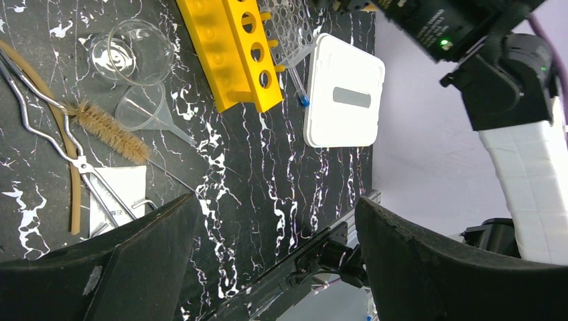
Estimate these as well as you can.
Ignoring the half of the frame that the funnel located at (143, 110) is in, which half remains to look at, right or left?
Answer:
right
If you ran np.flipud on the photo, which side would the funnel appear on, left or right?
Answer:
left
